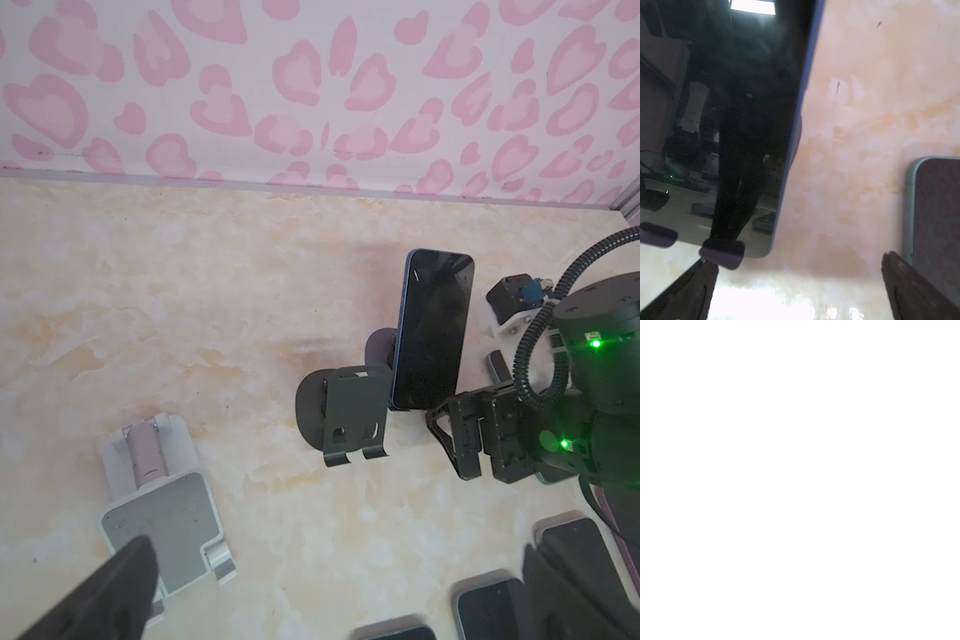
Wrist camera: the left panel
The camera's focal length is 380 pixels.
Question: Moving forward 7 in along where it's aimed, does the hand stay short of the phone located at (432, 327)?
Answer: Yep

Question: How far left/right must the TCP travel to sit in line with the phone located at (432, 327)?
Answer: It's 9.3 cm right.

